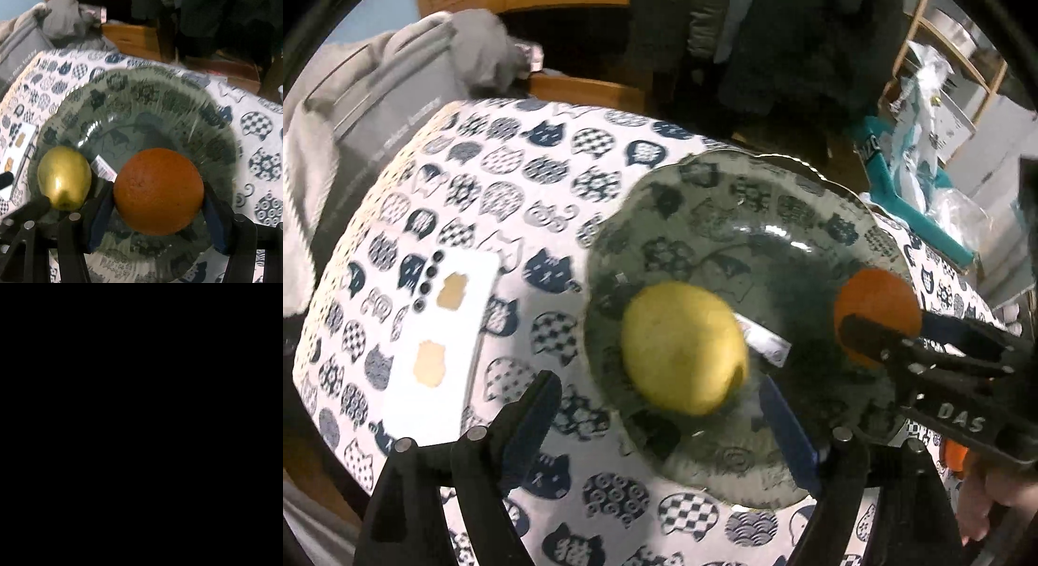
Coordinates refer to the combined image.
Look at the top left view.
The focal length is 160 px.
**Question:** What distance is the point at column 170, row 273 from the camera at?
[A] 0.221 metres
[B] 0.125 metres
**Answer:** B

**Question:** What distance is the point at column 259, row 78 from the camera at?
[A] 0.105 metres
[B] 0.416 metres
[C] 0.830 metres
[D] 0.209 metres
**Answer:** B

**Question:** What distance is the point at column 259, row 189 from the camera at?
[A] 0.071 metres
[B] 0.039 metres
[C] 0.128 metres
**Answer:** C

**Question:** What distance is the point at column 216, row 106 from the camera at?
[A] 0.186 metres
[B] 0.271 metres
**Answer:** A

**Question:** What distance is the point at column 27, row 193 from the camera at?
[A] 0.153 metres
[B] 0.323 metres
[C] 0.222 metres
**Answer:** C

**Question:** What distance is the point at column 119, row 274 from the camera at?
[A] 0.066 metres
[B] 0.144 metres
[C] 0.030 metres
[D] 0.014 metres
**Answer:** B

